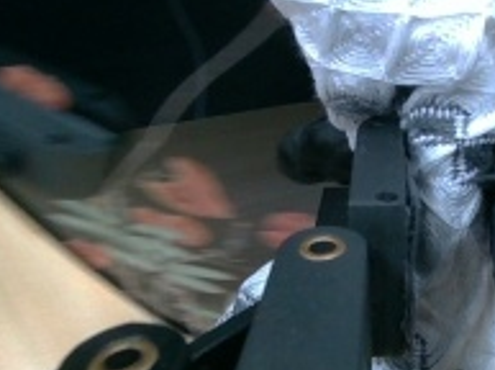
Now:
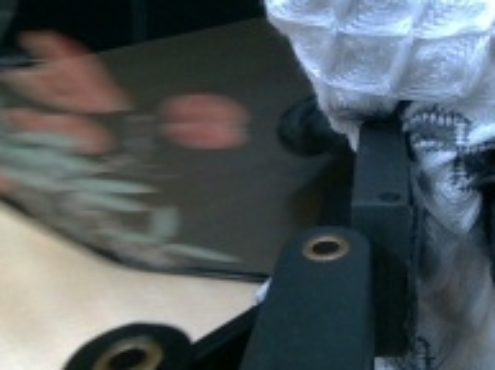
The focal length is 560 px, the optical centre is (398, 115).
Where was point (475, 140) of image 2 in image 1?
moved
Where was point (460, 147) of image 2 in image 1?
moved
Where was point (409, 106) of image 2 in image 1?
moved
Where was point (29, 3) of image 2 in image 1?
[182, 136]
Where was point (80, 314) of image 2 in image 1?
out of view
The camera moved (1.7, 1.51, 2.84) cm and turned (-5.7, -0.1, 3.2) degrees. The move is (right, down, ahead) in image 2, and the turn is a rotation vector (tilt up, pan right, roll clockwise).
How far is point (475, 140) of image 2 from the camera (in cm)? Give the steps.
Match in image 1: it moved, so can't triangulate
Depth by eye ~ 8.5 cm
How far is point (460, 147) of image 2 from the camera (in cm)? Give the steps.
Match in image 1: it moved, so can't triangulate
Depth by eye ~ 8.5 cm
